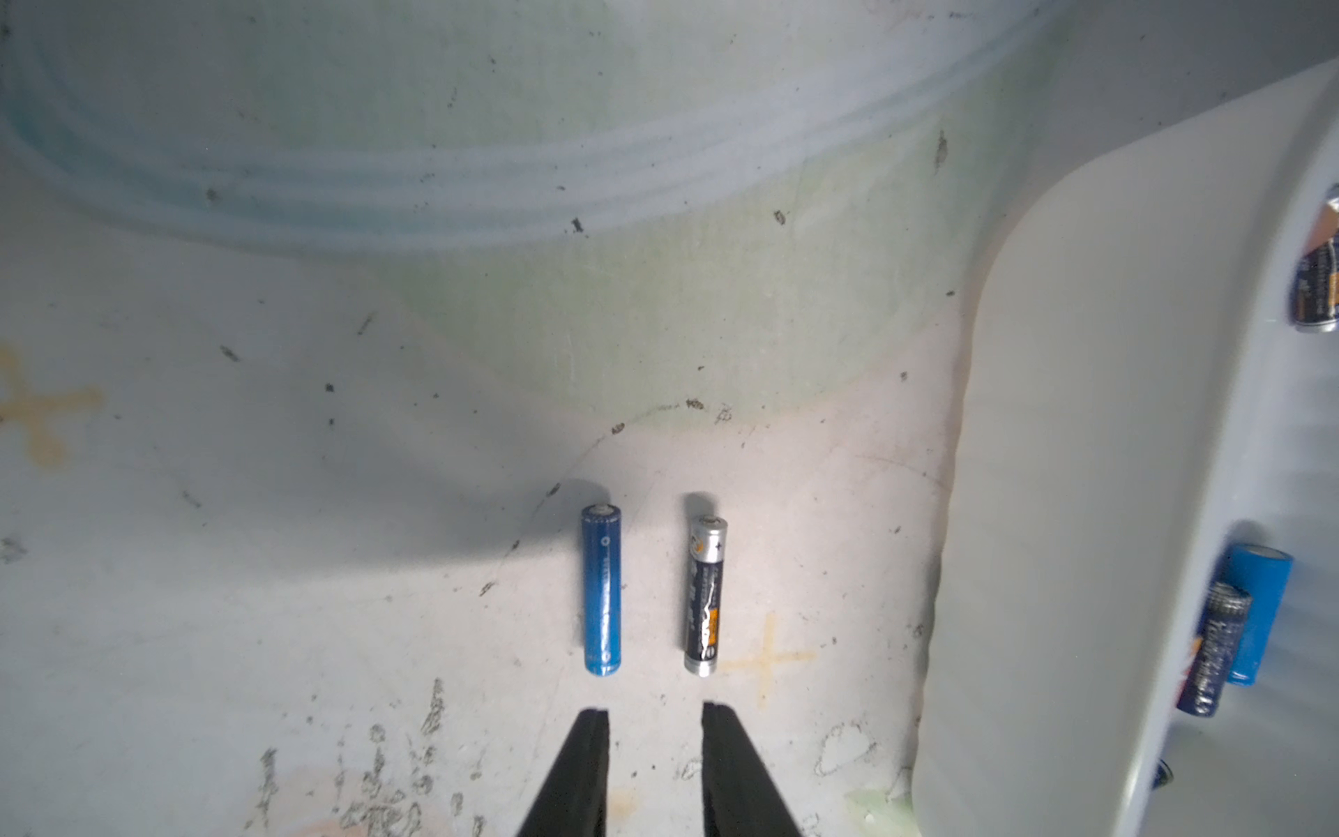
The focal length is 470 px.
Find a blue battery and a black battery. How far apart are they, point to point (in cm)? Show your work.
Blue battery: pixel (602, 591), depth ≈ 12.2 cm
Black battery: pixel (706, 593), depth ≈ 12.7 cm
Gap across the image ≈ 2.8 cm
Depth gap = 12.7 − 12.2 = 0.5 cm
Distance = √(gap across the image² + depth gap²) = √(2.8² + 0.5²) = 2.8 cm
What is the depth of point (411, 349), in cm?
10.8
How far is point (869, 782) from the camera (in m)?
0.168
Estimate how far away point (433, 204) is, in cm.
10.2
